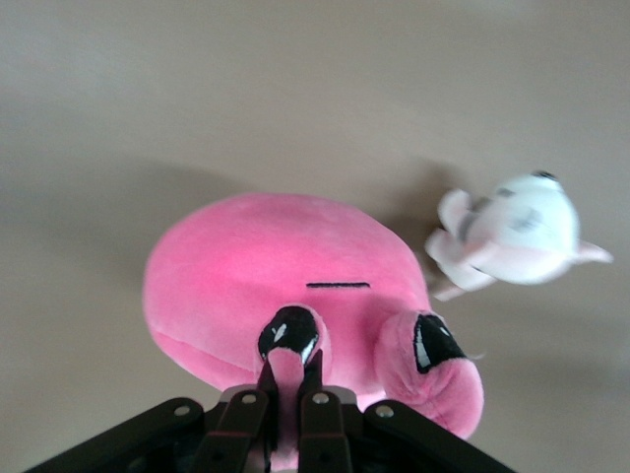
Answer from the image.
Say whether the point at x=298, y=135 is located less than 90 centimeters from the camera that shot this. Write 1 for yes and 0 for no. 1
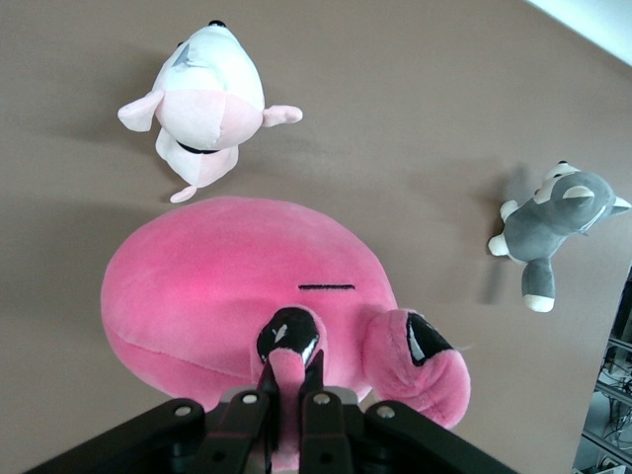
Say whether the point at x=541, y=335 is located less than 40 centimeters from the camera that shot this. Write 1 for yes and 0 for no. 0
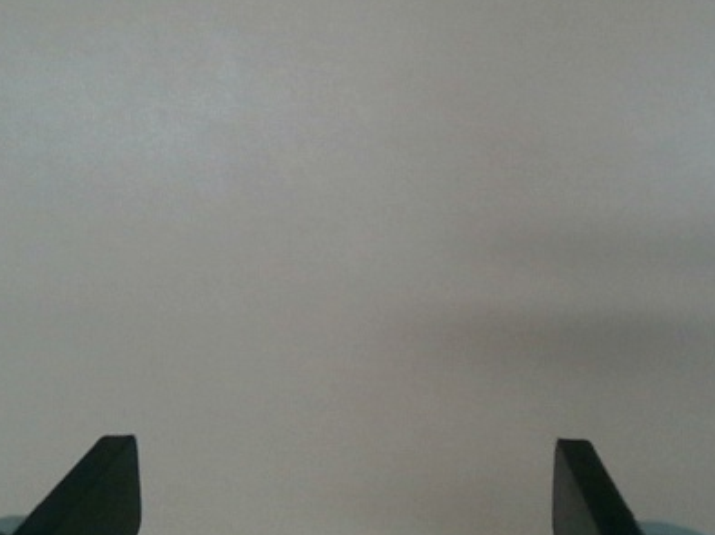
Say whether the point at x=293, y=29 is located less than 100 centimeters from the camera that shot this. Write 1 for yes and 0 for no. 1
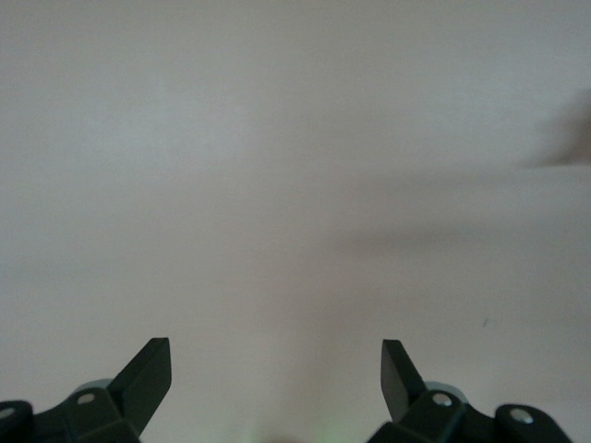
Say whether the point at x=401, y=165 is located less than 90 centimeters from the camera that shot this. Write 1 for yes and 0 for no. 1
